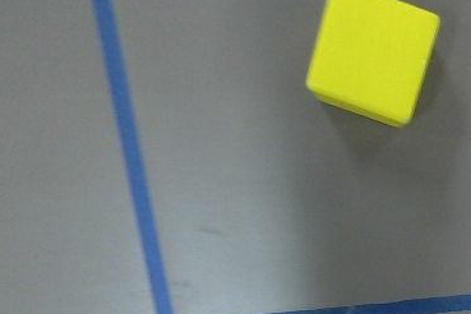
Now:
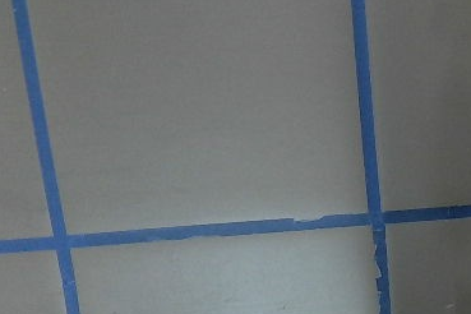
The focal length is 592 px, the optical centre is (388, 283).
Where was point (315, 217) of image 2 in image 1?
out of view
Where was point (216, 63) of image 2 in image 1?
out of view
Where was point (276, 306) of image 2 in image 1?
out of view
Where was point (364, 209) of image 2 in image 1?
out of view
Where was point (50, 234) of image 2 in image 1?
out of view
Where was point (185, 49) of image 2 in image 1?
out of view
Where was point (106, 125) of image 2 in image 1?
out of view
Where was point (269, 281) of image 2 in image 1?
out of view
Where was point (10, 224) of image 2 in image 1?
out of view
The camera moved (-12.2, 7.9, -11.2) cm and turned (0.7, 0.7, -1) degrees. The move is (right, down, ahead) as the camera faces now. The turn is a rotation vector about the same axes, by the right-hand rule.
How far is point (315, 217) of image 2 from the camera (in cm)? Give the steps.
Same point in image 1: out of view, so can't triangulate
Depth by eye ~ 44.8 cm
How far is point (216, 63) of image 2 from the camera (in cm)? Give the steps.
Same point in image 1: out of view, so can't triangulate
Depth by eye ~ 42.6 cm
